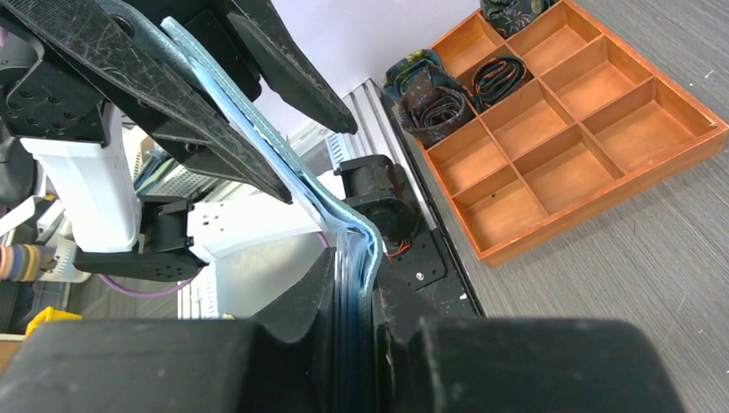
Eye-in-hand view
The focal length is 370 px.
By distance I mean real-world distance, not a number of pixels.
(1) Please estimate how far pixel (x=26, y=80) lies from pixel (x=217, y=308).
Solution: 58.1 centimetres
(2) How far from the camera would you say pixel (x=214, y=286) is?
Solution: 75.3 centimetres
(3) How far is pixel (x=450, y=124) from me, looking through this camera?
Solution: 48.8 centimetres
(4) Relative to the camera, is pixel (x=217, y=308) nearer than pixel (x=26, y=80)?
Solution: No
(5) Which is farther out, pixel (x=278, y=222) or pixel (x=53, y=128)?
Solution: Pixel (x=278, y=222)
